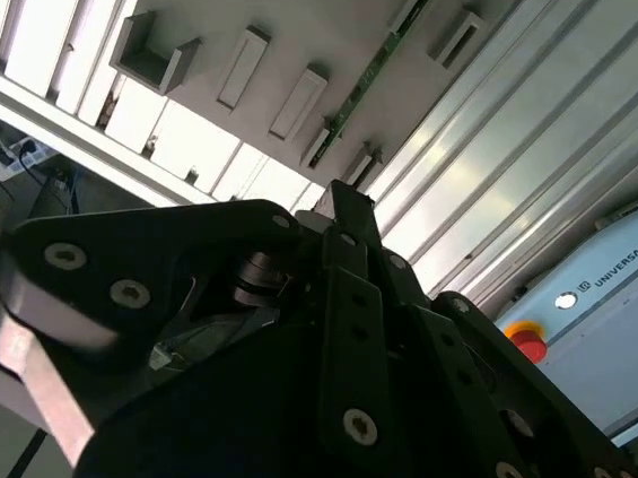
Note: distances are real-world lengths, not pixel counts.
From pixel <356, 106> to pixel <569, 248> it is 23 centimeters.
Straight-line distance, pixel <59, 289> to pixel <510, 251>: 38 centimeters.
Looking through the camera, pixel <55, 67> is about 32 centimeters away.
